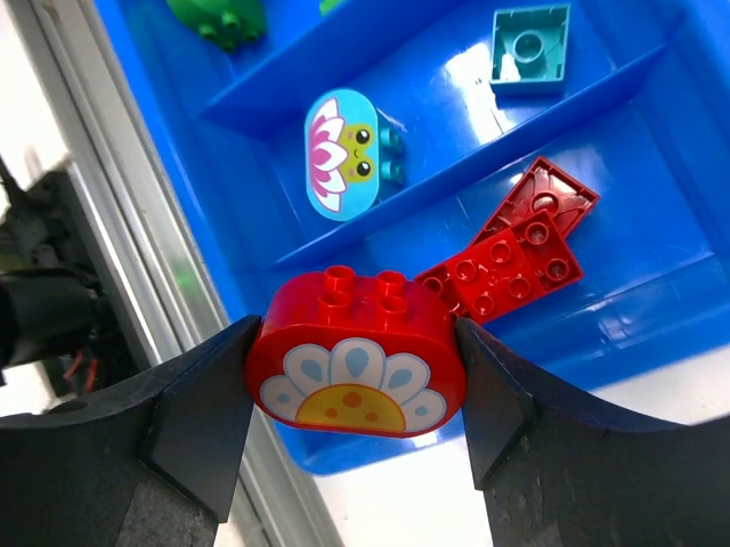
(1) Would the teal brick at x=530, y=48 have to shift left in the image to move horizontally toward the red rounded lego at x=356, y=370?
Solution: yes
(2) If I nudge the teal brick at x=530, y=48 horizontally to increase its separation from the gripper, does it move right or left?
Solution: right
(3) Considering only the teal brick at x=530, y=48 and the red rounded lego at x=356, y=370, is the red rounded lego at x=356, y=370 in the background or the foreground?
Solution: the foreground
